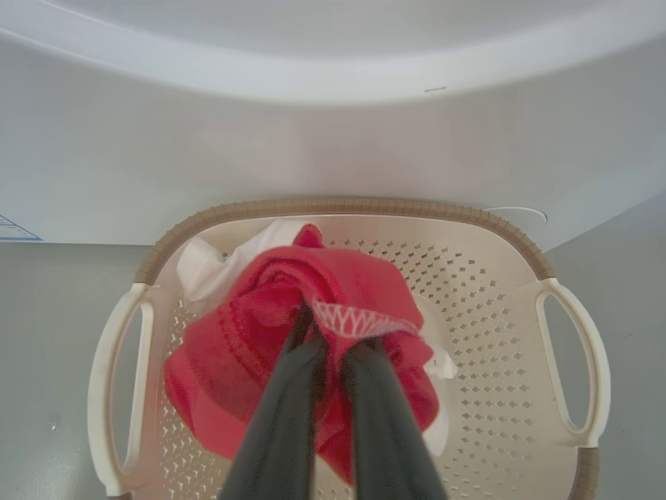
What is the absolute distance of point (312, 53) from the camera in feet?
0.500

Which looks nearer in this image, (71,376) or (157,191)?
(157,191)

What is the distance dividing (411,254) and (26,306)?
363 millimetres

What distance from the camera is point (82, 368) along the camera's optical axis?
0.300 metres

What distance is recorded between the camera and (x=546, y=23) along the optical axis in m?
0.137

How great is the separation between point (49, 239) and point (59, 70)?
23.5 centimetres

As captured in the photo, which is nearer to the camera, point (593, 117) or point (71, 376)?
point (593, 117)

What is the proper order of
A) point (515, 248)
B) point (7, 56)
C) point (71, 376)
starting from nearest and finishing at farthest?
1. point (7, 56)
2. point (515, 248)
3. point (71, 376)

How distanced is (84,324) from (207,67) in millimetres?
285

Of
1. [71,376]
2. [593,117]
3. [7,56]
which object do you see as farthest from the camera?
[71,376]

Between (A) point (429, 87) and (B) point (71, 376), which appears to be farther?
(B) point (71, 376)

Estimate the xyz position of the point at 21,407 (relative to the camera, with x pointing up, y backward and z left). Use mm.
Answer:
(-139, -283, 273)

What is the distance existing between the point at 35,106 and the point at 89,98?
0.092ft

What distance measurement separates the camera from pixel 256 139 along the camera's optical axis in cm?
18.6

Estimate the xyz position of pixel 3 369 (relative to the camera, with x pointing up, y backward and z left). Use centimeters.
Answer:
(-10.8, -29.0, 29.6)

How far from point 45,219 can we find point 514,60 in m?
0.346

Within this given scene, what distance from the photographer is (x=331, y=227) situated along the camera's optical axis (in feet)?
0.852

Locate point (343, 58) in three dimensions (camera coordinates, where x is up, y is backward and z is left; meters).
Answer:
(0.090, -0.155, -0.005)

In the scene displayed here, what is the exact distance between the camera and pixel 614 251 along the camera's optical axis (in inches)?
17.98

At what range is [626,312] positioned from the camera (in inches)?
16.78

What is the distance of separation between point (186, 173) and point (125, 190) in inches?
2.06

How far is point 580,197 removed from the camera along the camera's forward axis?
26.9 centimetres

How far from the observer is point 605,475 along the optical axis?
1.157 feet
